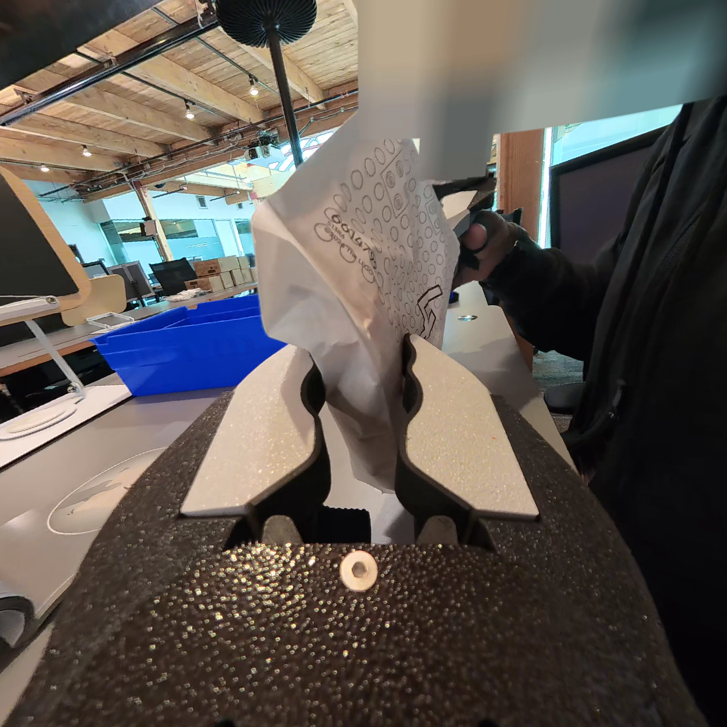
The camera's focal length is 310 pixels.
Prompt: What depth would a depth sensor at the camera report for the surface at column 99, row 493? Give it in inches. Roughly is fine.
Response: 11

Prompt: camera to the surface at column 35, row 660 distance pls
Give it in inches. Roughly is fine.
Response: 6

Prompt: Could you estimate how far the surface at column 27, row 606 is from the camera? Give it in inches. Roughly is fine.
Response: 7

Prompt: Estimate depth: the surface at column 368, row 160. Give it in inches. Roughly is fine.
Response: 4

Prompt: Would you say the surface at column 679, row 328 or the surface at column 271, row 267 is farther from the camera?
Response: surface at column 679, row 328

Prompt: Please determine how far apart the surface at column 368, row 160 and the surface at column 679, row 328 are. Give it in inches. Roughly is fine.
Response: 8

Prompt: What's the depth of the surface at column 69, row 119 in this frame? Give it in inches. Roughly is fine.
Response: 189

